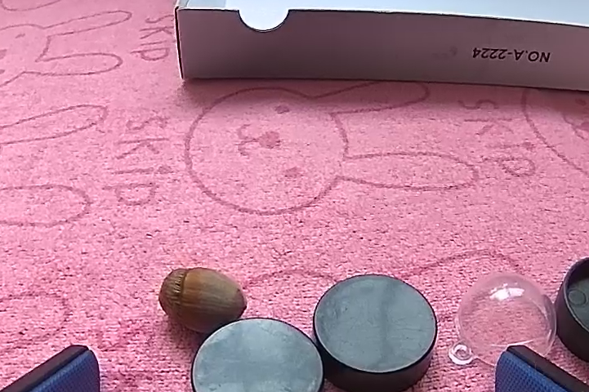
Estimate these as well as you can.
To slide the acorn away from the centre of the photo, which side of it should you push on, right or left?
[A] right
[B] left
A
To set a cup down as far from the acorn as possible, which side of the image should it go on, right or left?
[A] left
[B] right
B
